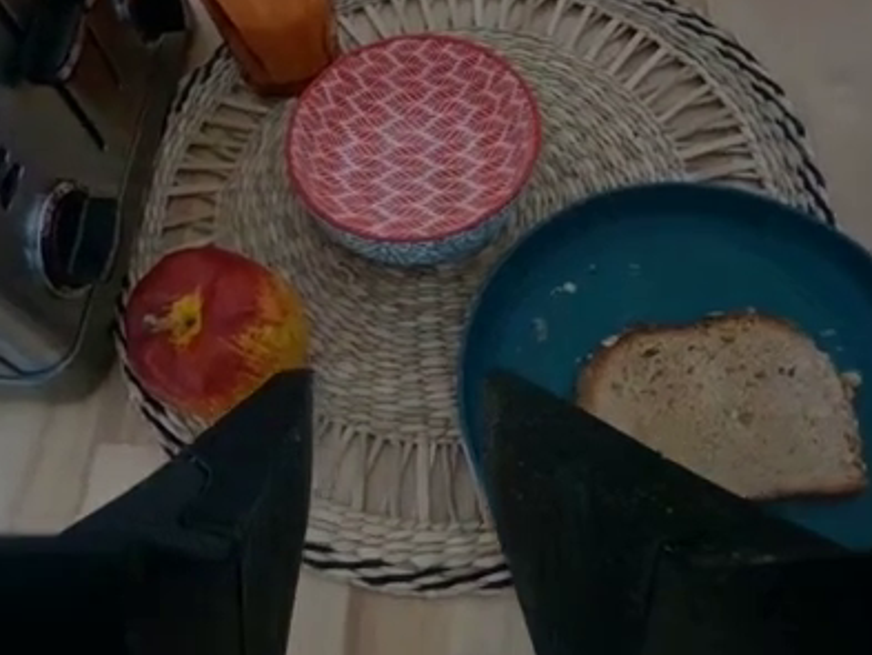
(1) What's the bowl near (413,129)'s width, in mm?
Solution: About 118 mm
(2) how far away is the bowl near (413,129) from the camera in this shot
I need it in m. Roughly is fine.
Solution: About 0.35 m
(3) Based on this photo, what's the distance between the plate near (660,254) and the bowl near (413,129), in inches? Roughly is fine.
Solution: About 5 in
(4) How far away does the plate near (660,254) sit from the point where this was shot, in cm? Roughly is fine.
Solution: About 34 cm
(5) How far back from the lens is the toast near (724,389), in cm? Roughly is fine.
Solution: About 31 cm
